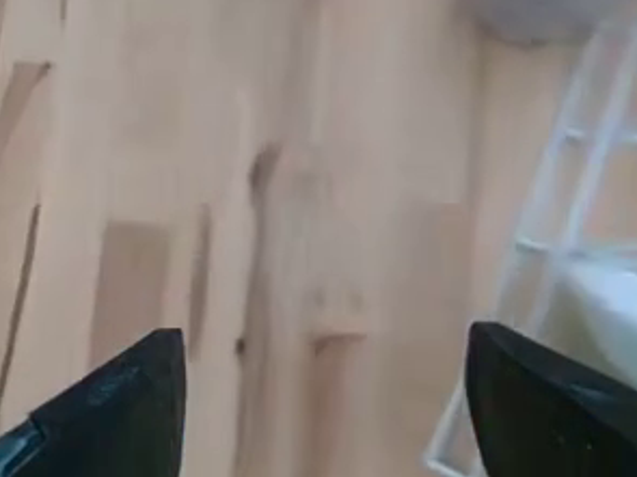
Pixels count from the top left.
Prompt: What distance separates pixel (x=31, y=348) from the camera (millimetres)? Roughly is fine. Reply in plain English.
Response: The picture puts pixel (x=31, y=348) at a depth of 430mm.

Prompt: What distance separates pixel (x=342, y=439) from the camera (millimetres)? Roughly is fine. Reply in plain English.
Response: The picture puts pixel (x=342, y=439) at a depth of 417mm.

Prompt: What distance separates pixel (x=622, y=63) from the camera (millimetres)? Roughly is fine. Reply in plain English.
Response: The picture puts pixel (x=622, y=63) at a depth of 448mm.

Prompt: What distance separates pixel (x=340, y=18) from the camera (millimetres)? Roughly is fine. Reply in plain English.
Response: The picture puts pixel (x=340, y=18) at a depth of 460mm.

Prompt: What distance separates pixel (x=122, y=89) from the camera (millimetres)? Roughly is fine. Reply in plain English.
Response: The picture puts pixel (x=122, y=89) at a depth of 456mm.

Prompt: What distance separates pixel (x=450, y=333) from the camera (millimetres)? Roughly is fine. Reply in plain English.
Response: The picture puts pixel (x=450, y=333) at a depth of 425mm.

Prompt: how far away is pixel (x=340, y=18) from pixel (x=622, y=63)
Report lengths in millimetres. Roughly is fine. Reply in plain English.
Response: Taking depth into account, pixel (x=622, y=63) and pixel (x=340, y=18) are 176mm apart.

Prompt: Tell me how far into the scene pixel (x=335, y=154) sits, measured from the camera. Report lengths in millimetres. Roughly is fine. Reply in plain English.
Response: From where the picture was taken, pixel (x=335, y=154) is about 445mm away.

